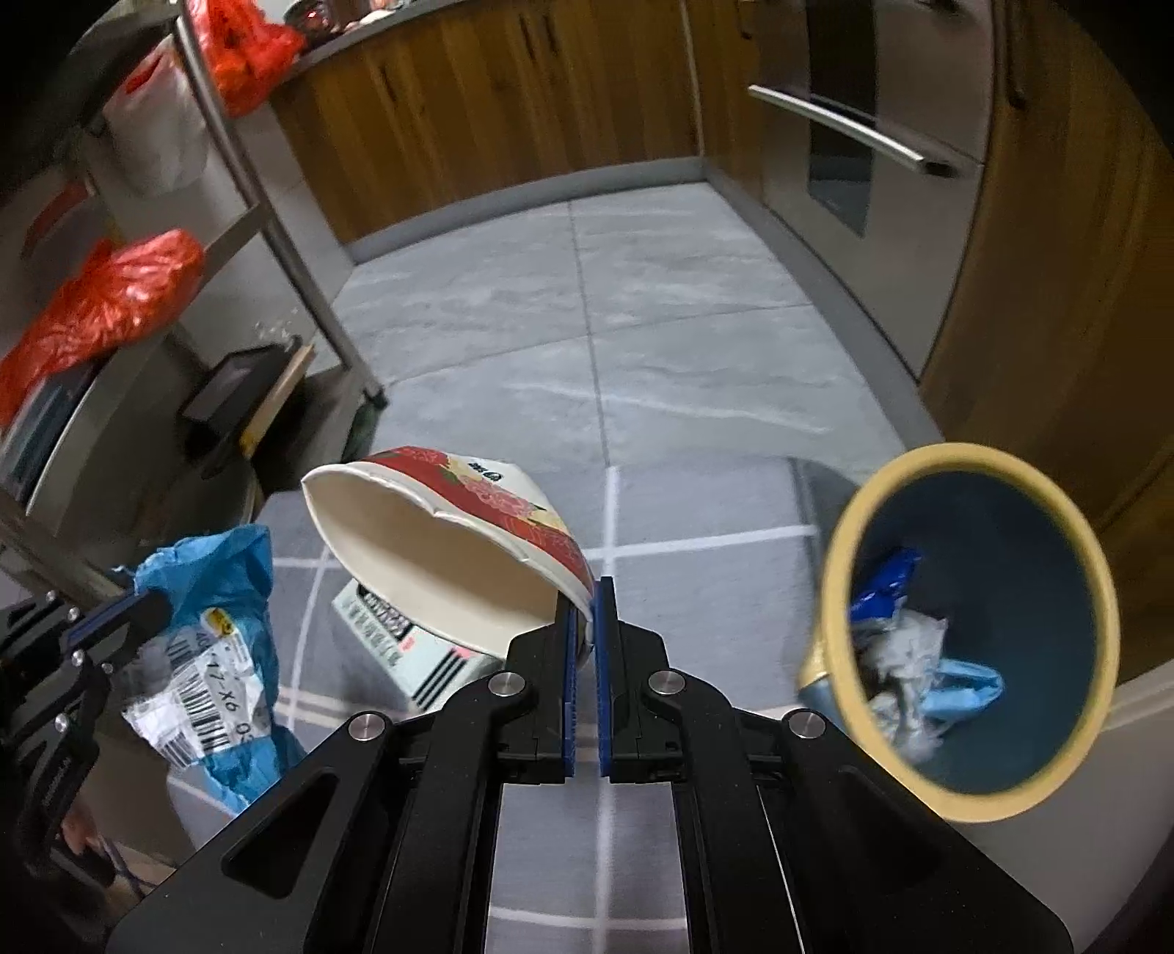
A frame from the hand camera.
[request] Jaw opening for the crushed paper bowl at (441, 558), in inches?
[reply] 2.1
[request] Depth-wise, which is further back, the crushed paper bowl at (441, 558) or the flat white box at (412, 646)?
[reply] flat white box
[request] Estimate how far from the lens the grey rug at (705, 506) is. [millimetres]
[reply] 306
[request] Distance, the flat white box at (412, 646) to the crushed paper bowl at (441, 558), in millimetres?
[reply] 181
